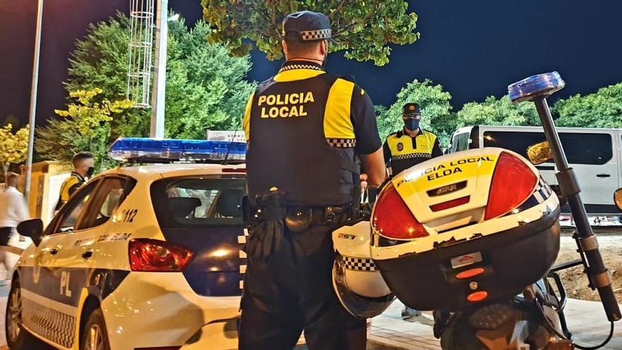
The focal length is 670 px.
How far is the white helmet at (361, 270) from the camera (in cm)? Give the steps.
Edge pixels: (341, 227), (373, 318)
Real size ≈ 34.0 cm
Size in the image = √((373 - 341)² + (318 - 227)²) = 96 px
Distance = focal length · real size / size in the image = 670 · 34.0 / 96 = 237.3 cm
